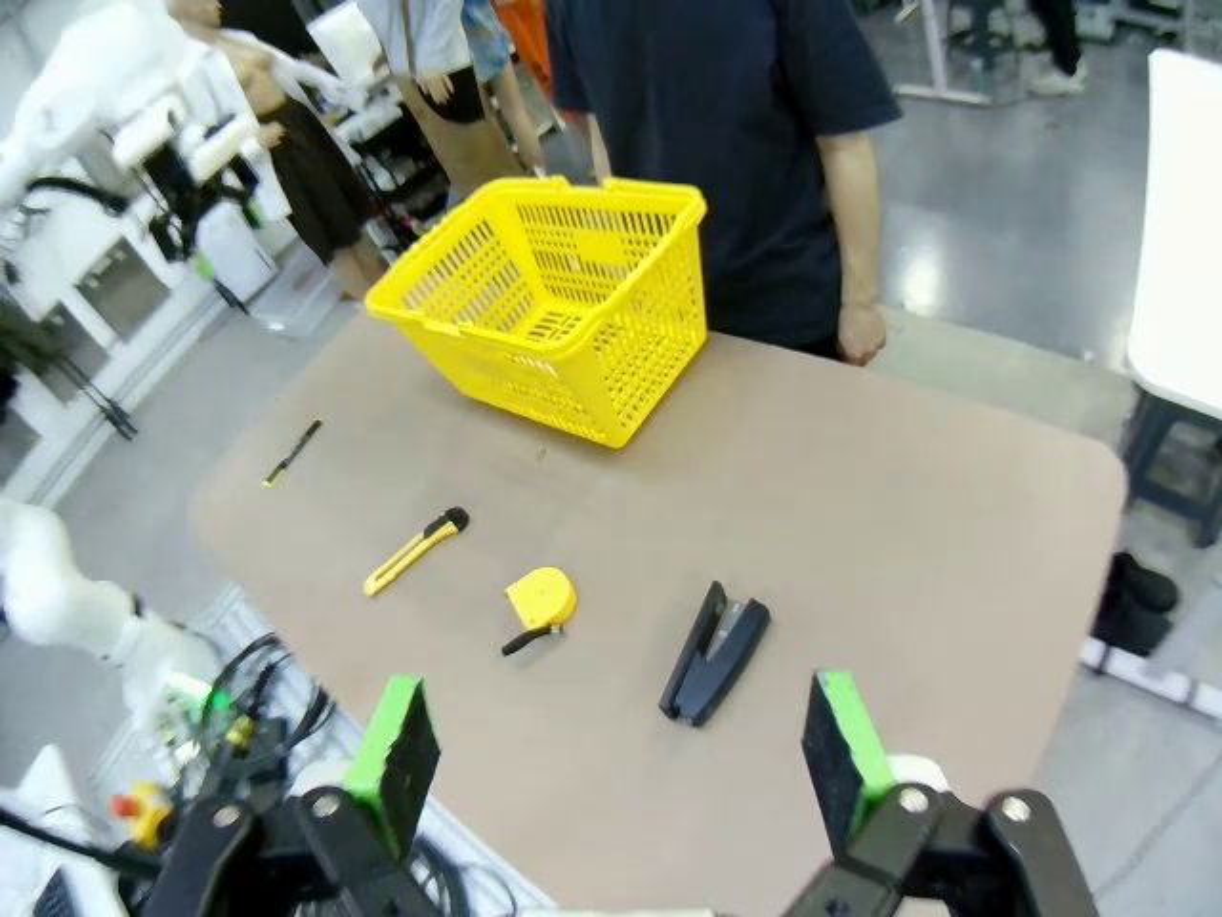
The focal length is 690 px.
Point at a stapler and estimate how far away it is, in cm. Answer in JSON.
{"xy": [728, 629], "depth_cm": 57.1}
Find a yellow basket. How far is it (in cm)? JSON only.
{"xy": [554, 297], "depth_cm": 94.2}
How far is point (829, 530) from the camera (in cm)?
60.4
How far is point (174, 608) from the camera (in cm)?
231.4
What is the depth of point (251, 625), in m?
0.990
